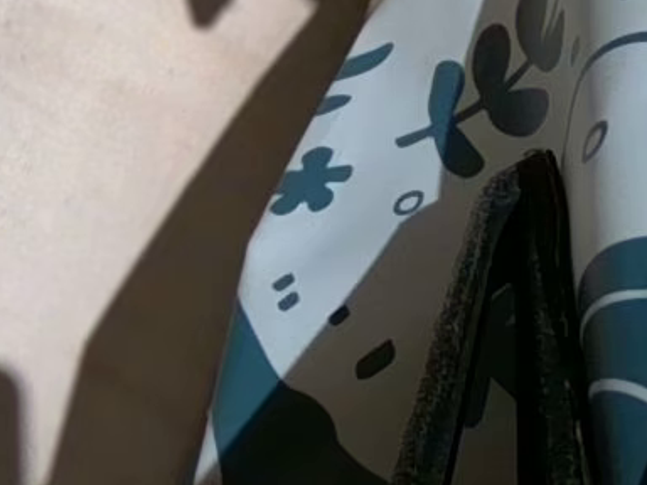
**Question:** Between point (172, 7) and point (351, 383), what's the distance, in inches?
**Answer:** 7.5in

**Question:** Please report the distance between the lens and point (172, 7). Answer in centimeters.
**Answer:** 29.5cm

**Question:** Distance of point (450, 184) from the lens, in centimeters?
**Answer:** 13.3cm

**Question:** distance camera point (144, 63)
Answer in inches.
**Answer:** 11.4in

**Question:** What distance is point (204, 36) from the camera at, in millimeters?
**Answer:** 297mm

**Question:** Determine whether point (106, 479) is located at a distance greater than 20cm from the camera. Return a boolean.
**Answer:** true

